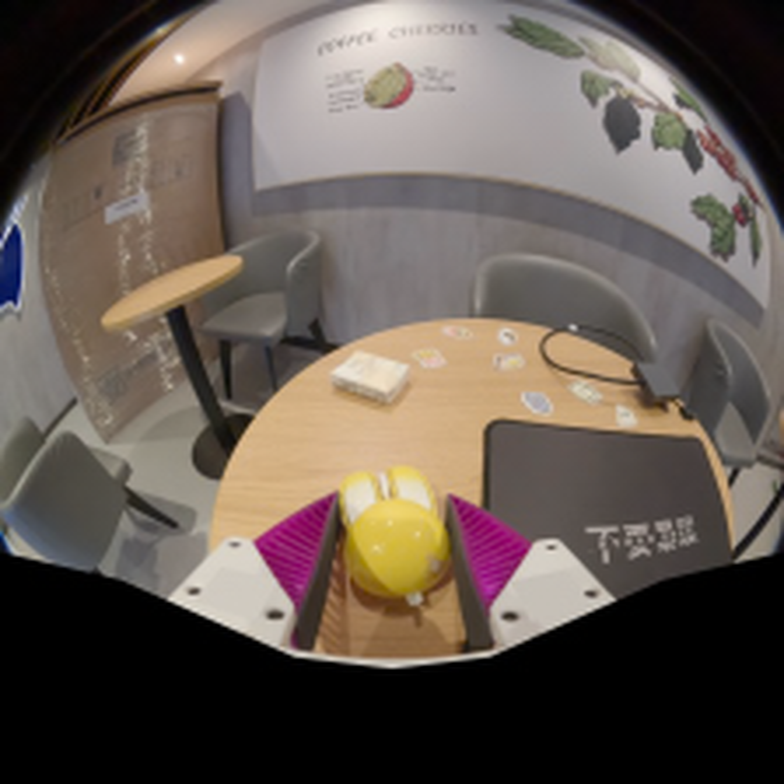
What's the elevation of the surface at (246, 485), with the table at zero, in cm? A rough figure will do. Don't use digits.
zero centimetres
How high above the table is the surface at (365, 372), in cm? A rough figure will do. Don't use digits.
two centimetres
